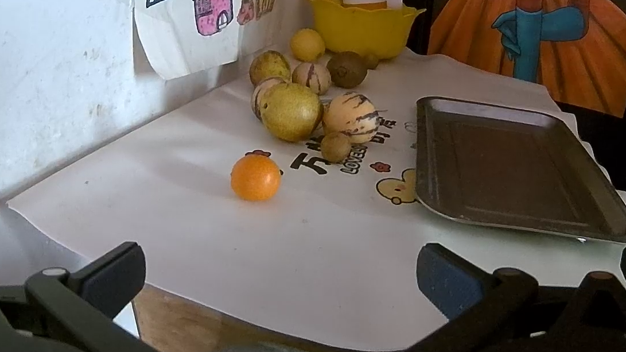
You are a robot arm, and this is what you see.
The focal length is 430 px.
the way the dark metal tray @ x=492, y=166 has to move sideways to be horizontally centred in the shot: left.
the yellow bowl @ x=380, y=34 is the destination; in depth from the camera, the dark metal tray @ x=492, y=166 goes farther
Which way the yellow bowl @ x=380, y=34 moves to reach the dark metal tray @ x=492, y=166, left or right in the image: right.
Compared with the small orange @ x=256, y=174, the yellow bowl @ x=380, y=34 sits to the right in the photo.
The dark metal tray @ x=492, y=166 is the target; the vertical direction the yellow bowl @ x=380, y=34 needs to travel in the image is down.
